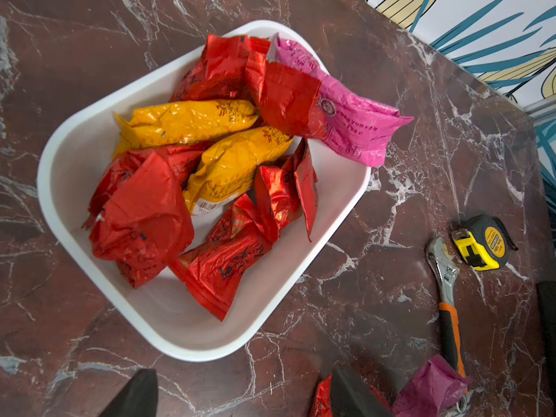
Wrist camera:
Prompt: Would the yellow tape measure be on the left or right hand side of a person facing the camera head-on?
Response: left

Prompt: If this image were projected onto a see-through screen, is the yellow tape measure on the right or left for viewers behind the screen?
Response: left

